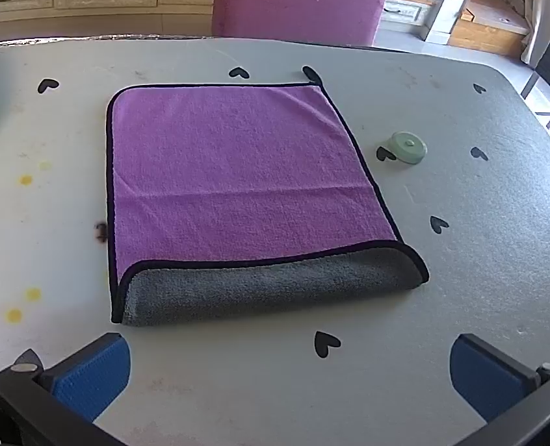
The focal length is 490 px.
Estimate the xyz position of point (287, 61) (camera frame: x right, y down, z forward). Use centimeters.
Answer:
(1.8, -24.1, 69.7)

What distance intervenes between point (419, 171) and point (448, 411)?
31.2 centimetres

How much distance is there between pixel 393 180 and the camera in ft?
1.893

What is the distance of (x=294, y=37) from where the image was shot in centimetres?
205.2

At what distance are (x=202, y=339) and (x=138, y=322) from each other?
0.184 ft

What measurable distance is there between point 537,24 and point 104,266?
308.3 centimetres

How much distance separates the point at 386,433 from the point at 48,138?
0.466m

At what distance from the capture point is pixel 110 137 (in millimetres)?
519

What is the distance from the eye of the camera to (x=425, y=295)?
0.479 metres

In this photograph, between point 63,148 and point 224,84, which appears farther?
point 224,84

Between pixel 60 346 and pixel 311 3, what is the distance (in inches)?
76.03

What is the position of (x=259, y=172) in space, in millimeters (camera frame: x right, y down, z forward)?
(-18, -56, 533)

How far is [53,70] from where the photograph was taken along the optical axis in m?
0.582

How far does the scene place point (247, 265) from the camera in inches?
17.54

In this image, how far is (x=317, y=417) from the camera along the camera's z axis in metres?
0.378

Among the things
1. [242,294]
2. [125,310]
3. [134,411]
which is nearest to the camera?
[134,411]

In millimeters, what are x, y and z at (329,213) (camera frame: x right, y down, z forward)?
(59, -10, 517)

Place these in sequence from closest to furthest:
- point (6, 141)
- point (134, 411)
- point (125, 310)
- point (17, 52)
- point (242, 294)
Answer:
point (134, 411) < point (125, 310) < point (242, 294) < point (6, 141) < point (17, 52)

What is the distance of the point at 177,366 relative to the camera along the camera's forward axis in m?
0.383

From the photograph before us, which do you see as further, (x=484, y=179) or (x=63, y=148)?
(x=484, y=179)

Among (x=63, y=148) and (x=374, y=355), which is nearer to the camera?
(x=374, y=355)

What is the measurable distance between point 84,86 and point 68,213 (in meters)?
0.210

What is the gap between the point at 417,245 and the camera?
20.44 inches
